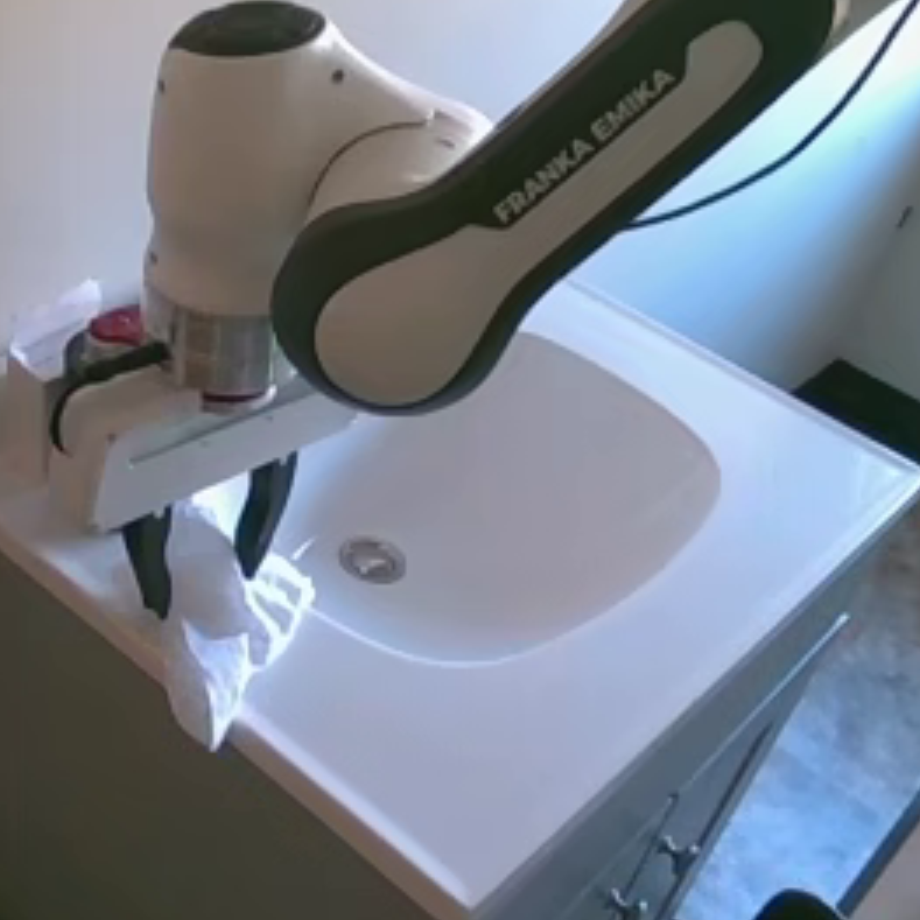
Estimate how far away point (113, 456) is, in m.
0.710
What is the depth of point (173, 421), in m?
0.723
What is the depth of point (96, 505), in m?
0.723
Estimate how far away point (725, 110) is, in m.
0.519
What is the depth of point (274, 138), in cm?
62.0
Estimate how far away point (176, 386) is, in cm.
71.5
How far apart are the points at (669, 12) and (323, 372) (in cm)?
19.1
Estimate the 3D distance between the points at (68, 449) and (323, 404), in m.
0.162
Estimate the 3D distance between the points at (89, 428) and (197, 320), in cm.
7.7
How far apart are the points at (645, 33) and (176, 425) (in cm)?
31.4
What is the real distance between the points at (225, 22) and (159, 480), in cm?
23.4
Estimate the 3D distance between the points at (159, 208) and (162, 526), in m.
0.189
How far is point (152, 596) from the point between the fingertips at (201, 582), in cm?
4.9
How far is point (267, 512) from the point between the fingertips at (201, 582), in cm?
6.2
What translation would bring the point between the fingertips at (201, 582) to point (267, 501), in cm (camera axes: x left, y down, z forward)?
-4.1, -4.8, -2.7
